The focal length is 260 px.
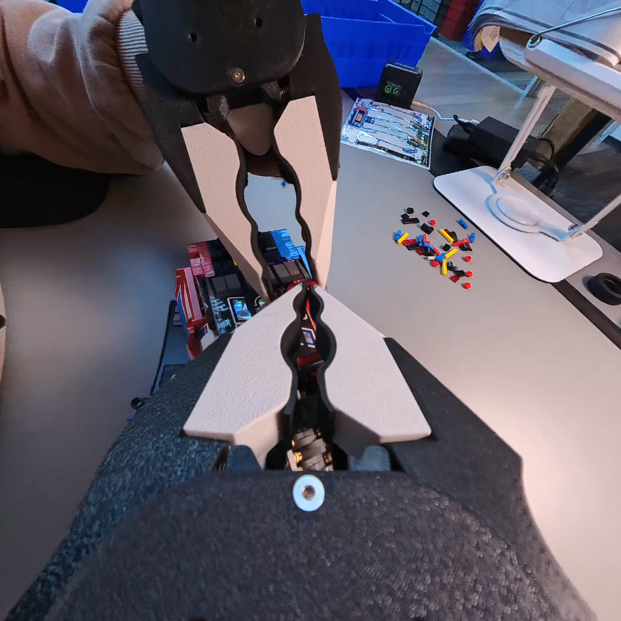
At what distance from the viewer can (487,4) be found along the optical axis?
1.059 ft

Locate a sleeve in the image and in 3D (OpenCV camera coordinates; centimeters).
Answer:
(67,84), at (-20.1, -18.7, 21.6)

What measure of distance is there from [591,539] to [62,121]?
55.6cm

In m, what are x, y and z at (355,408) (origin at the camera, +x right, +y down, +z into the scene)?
(0.012, 0.026, 0.070)

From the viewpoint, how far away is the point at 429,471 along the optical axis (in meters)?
0.056

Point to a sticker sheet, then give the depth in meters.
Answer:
[386,131], 0.473 meters

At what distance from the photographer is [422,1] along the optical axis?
3.791m

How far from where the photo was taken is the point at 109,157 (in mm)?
278

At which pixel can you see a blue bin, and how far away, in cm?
(369, 40), 49.5 cm

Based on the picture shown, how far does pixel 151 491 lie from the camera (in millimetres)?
53

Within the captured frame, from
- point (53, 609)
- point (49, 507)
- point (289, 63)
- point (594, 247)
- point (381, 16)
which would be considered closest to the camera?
point (53, 609)

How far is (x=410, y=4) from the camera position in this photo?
12.909ft

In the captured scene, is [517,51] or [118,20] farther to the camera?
[517,51]

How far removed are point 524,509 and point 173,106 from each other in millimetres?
192

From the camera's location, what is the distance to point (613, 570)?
0.600ft

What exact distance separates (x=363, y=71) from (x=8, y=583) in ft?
2.640

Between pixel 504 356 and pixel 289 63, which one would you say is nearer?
pixel 289 63

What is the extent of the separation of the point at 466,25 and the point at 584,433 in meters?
5.598

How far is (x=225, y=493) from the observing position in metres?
0.049

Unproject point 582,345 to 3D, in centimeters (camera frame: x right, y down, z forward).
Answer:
(29.8, 3.8, 28.5)
